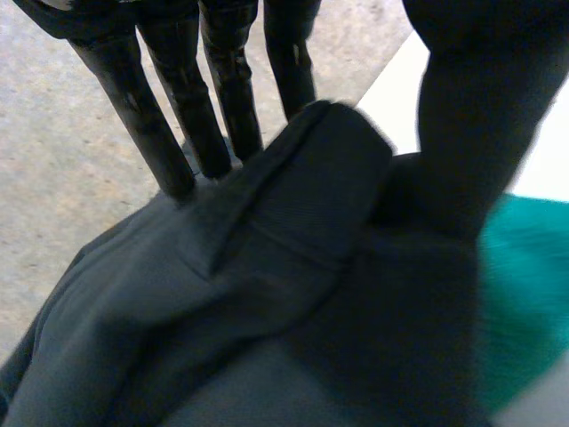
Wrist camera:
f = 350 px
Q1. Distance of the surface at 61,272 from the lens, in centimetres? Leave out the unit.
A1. 43.1

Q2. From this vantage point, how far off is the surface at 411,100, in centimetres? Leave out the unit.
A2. 37.5

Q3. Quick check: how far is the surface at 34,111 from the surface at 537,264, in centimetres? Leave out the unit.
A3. 50.8

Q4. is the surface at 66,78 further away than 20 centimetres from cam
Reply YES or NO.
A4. YES

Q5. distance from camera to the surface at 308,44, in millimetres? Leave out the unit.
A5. 533

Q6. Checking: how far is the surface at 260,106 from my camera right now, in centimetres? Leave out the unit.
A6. 51.2

